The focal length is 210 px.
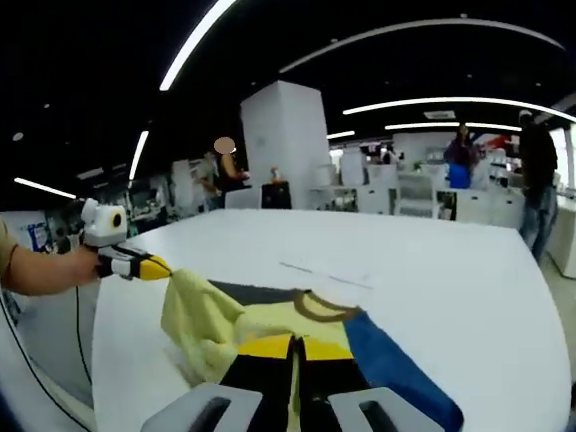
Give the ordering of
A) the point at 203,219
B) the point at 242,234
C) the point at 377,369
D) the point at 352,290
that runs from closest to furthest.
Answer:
the point at 377,369
the point at 352,290
the point at 242,234
the point at 203,219

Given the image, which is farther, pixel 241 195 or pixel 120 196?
pixel 120 196

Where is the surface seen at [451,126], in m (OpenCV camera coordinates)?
(4.764, -2.787, 4.463)

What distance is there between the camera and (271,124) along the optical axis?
301.2 cm

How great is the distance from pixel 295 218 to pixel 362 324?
2.861 feet

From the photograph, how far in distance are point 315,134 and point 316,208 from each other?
1.203 meters

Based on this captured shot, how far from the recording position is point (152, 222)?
4602 mm

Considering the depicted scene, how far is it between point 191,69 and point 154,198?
3731mm

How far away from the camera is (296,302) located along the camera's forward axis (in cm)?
38.6

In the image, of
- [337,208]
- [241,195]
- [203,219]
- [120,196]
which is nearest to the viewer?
[203,219]

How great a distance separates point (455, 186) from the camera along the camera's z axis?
1686 millimetres

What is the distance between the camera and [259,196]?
1.945 m

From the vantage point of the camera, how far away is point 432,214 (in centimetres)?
176.0

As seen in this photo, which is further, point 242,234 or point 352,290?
point 242,234

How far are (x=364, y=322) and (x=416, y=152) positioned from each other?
6781 mm

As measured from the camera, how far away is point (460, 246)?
0.482m

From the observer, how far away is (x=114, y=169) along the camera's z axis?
167.01 inches

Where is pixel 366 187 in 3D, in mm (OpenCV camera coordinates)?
(882, -333, 2267)

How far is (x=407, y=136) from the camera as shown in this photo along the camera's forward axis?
18.229 feet

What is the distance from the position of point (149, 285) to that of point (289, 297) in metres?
0.461

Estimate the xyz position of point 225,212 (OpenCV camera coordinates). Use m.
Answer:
(-0.545, -0.036, 1.798)

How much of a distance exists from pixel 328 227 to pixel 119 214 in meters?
0.762

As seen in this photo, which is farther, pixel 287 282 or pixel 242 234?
pixel 242 234
